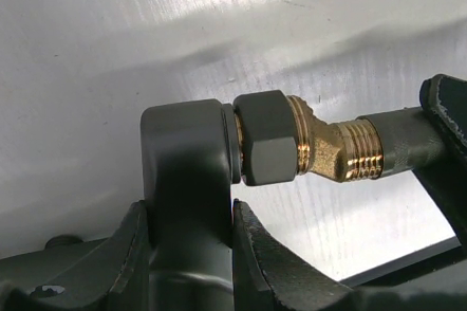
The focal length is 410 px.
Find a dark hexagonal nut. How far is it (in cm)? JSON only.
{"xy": [265, 113], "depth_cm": 12.2}
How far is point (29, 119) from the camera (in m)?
0.143
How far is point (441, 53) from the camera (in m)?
0.163
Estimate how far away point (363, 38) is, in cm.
15.0
